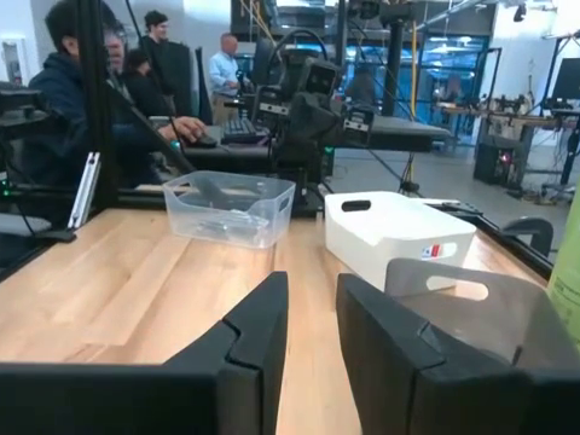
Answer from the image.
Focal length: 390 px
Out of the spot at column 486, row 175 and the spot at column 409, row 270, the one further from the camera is the spot at column 486, row 175.
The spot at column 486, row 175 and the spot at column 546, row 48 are 1.7 metres apart.
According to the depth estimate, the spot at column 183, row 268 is 0.5 metres from the camera.
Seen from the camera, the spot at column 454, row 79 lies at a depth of 5.2 metres.
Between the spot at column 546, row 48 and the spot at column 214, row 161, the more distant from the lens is the spot at column 546, row 48.
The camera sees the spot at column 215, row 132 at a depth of 1.3 metres.
